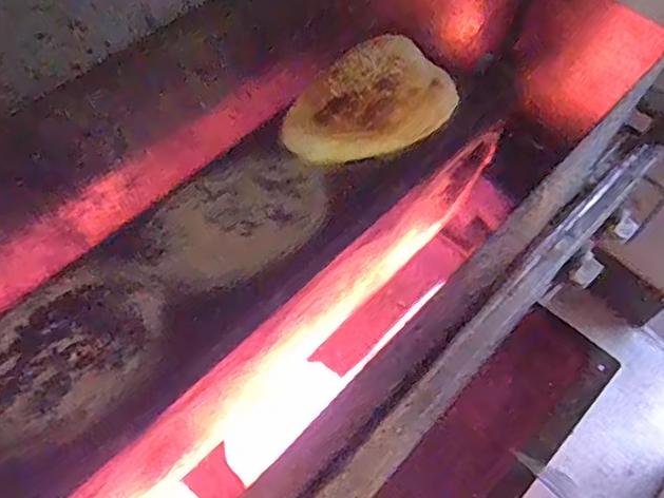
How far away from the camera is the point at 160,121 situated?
20.26 inches

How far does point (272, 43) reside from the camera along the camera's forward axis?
523 mm

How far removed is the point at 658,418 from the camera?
122.7 centimetres

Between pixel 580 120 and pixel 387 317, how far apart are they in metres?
0.292

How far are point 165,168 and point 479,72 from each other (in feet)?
1.124

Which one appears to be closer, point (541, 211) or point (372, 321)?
point (541, 211)

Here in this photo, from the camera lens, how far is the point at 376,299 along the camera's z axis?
0.703 m

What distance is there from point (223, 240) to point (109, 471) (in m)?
0.169

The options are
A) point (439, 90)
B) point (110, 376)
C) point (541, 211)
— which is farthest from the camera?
point (541, 211)

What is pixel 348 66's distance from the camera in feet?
1.662

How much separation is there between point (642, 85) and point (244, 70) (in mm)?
356

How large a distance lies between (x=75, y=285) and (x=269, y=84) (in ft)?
0.768

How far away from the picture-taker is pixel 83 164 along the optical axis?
493 millimetres

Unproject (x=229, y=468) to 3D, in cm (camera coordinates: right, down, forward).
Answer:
(-10.4, 22.4, 62.1)

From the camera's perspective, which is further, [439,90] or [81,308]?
[439,90]

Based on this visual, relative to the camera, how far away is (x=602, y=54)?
0.534m

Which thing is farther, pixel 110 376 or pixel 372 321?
pixel 372 321

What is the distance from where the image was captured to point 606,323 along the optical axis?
51.80 inches

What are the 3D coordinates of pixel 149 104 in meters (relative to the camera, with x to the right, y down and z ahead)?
(-0.152, -0.120, 0.507)

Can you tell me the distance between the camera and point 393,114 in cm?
46.8

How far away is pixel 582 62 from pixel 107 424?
48.9 centimetres

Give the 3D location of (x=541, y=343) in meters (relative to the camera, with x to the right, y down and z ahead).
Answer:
(0.222, 0.101, 0.650)

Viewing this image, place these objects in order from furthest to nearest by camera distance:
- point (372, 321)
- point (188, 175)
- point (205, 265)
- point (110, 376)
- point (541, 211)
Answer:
point (372, 321) > point (541, 211) > point (188, 175) > point (205, 265) > point (110, 376)
